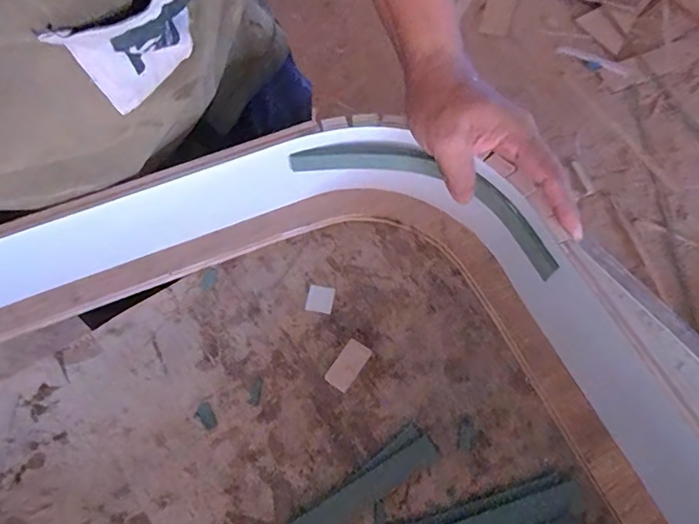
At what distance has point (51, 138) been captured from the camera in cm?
28.2

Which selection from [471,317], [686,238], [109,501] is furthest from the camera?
[686,238]

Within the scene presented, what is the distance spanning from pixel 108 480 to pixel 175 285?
0.167 m

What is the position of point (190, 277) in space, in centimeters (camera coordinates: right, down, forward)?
(-14.8, 1.5, 43.5)

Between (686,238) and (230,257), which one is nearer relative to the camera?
(230,257)

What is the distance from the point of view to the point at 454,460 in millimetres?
368

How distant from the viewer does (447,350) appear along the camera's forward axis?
0.411m

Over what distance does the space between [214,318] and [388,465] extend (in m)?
0.189

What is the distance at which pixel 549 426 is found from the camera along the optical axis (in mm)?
379

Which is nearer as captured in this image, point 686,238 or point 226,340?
point 226,340

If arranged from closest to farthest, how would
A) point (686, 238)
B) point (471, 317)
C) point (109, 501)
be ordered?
point (109, 501) → point (471, 317) → point (686, 238)

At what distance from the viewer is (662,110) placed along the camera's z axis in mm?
1571

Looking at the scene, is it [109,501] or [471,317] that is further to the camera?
[471,317]

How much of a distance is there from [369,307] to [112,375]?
22.8 centimetres

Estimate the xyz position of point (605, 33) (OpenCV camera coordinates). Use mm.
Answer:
(874, -785, 1706)

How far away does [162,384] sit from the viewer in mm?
389

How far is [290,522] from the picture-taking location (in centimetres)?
34.6

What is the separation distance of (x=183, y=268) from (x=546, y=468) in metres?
0.338

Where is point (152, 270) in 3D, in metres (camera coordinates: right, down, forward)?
(-0.182, 0.008, 0.429)

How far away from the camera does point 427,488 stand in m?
0.358

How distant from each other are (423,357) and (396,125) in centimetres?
19.4

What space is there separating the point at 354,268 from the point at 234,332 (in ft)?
0.405

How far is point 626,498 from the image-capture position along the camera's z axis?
35.1 centimetres
